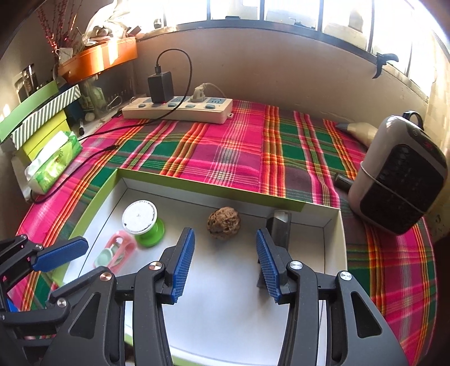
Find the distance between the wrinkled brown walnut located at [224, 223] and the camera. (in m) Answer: Approximately 0.137 meters
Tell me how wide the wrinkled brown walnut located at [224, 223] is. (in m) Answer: Approximately 0.029 meters
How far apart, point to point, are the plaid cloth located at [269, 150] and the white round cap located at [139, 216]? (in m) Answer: Approximately 0.200 meters
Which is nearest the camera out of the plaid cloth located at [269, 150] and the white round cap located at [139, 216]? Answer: The white round cap
